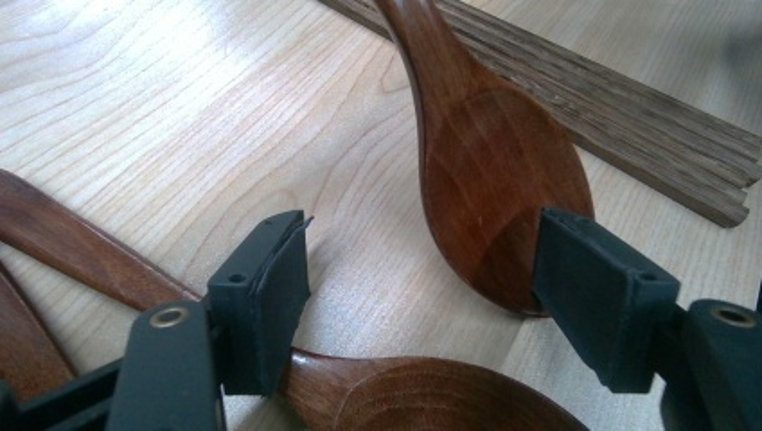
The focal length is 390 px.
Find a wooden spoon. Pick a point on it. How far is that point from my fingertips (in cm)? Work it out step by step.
Where the fingertips would meet: at (415, 241), depth ≈ 11.4 cm
Wooden spoon: at (498, 158), depth ≈ 8.6 cm
Forward = object depth − fingertip depth = 8.6 − 11.4 = -2.8 cm
Right of the fingertips ≈ 1.6 cm
Down from the fingertips ≈ -2.0 cm
Total distance = √(forward² + right² + down²) = √((-2.8)² + 1.6² + (-2.0)²) = 3.8 cm
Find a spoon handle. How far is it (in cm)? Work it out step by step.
Pixel: (44, 228)
Edges: (72, 277), (102, 230)
Apparent size = √((102 − 72)² + (277 − 230)²) = 56 px
True size ≈ 1.4 cm
Distance = focal length × true size ÷ apparent size = 390 × 1.4 ÷ 56 = 9.8 cm
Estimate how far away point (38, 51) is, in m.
0.143
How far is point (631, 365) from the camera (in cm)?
6.4
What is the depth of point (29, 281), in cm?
10.0
